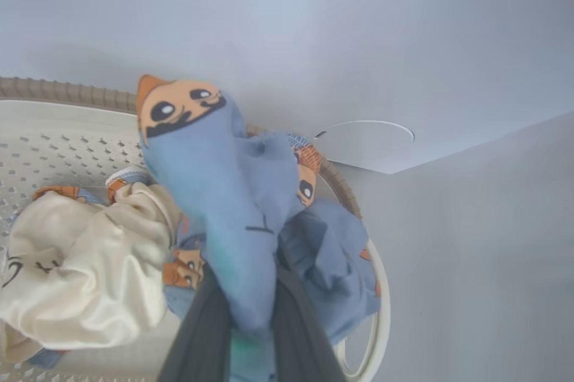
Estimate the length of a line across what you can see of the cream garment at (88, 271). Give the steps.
Physical size ~ 10.5 cm
Endpoints: (82, 199), (96, 348)
Size in the image = sqrt((96 - 82)**2 + (348 - 199)**2) = 150 px
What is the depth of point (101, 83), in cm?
19.0
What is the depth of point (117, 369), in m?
0.22
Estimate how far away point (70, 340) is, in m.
0.15
